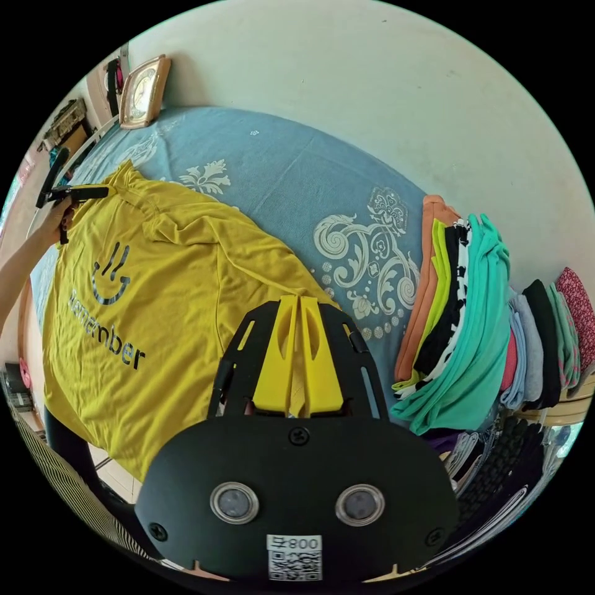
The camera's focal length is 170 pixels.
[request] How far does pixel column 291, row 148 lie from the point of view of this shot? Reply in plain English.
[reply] Close to 13.0 in.
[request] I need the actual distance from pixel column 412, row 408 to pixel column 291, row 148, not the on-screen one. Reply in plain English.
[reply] Estimated: 22.5 in.
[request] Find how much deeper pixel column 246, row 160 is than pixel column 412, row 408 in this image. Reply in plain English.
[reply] Close to 5.0 in.
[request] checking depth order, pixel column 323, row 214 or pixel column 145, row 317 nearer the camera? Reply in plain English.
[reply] That would be pixel column 145, row 317.
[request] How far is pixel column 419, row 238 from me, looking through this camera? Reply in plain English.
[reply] About 13.5 in.
